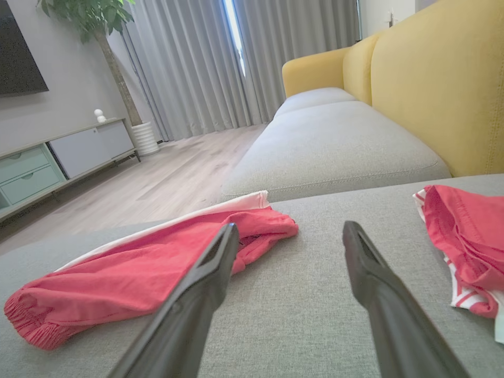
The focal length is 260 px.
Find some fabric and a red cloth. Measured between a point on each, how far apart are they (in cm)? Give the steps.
Fabric: pixel (329, 148), depth ~ 66.7 cm
Red cloth: pixel (110, 289), depth ~ 23.6 cm
Difference across the image ~ 35.9 cm
Depth difference = 66.7 - 23.6 = 43.1 cm
Total distance = sqrt(difference across the image**2 + depth difference**2) = sqrt(35.9**2 + 43.1**2) = 56.1 cm
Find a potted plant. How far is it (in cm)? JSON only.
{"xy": [96, 16], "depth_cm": 251.3}
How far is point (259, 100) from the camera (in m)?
3.488
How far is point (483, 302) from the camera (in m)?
0.177
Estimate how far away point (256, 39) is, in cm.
317.0
